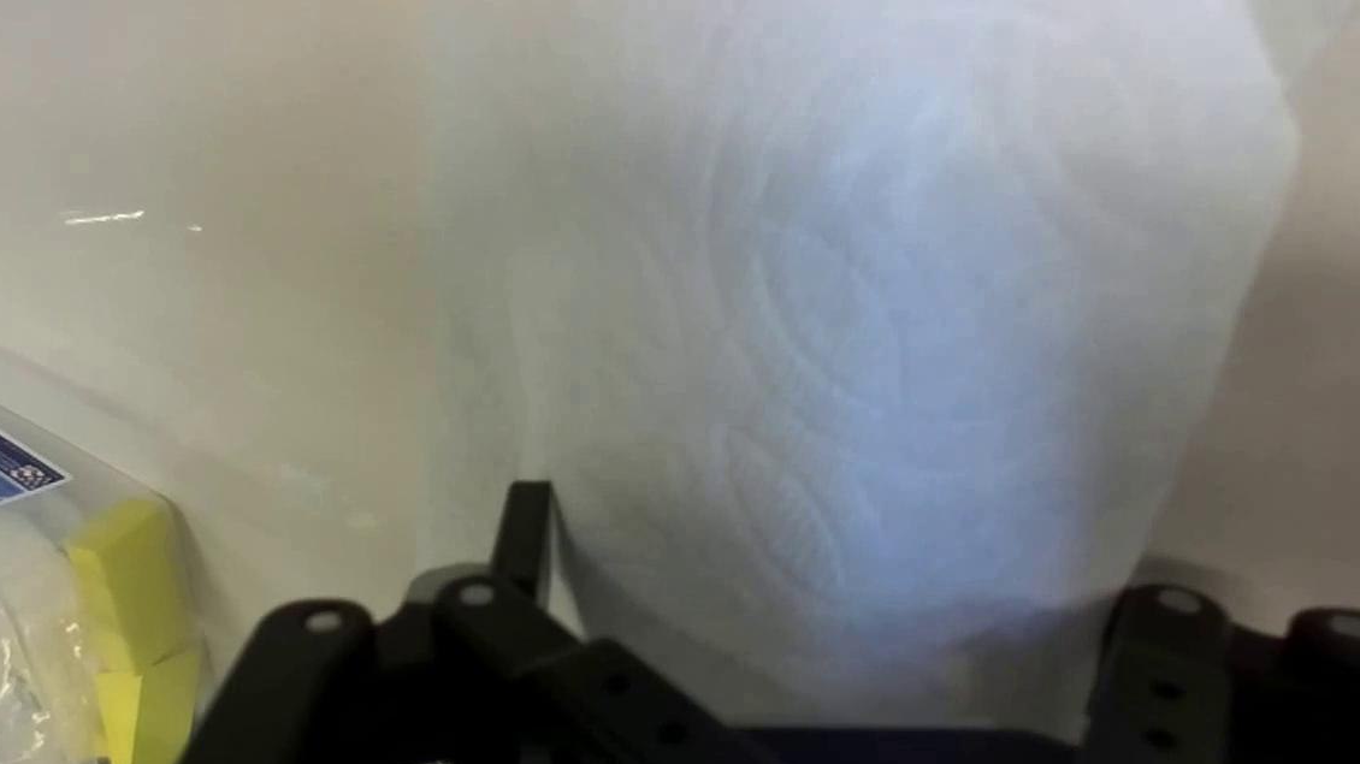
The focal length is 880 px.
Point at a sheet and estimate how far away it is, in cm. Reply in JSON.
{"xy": [903, 314], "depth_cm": 13.1}
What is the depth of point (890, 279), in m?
0.131
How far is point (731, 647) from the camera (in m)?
0.157
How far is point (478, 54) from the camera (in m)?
0.170
